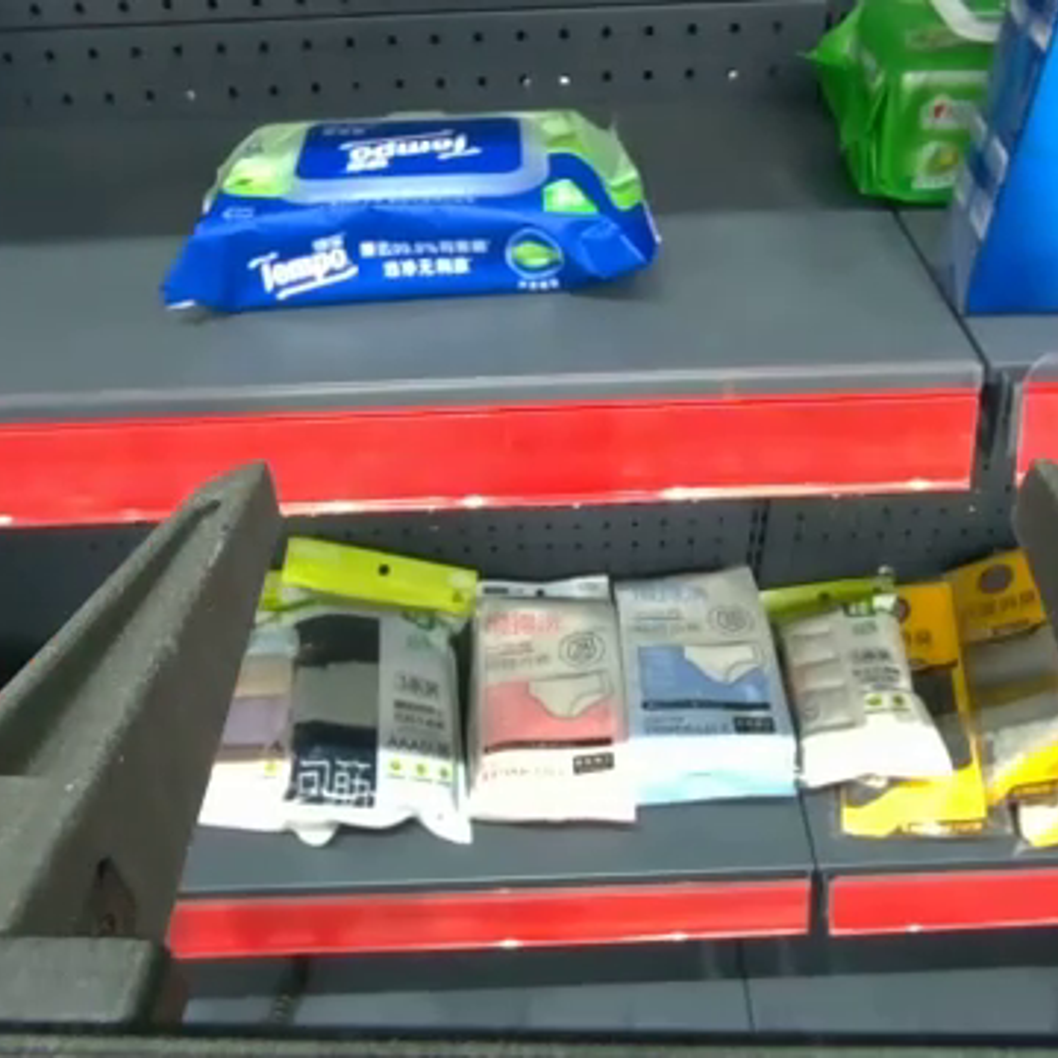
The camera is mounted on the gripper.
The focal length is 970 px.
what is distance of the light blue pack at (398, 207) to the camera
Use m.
About 0.388 metres from the camera.
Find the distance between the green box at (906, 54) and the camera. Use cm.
Maybe 43.4 centimetres.
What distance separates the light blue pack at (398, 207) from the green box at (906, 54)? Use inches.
I'd say 9.4 inches.
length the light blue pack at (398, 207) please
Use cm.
It comes to about 18.1 centimetres.
